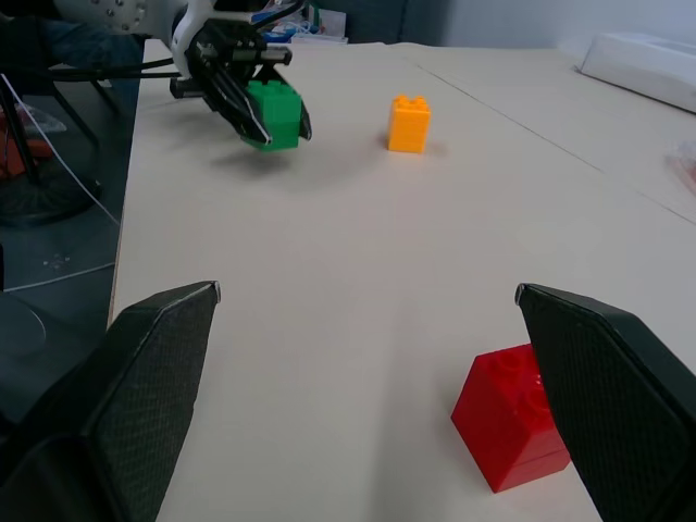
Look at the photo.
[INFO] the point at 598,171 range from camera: 385 millimeters
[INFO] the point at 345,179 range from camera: 327 millimeters
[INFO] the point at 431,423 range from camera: 166 millimeters
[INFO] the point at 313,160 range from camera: 349 millimeters
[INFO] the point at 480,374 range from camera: 144 millimeters
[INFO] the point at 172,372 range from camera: 75 millimeters
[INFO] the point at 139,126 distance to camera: 373 millimeters
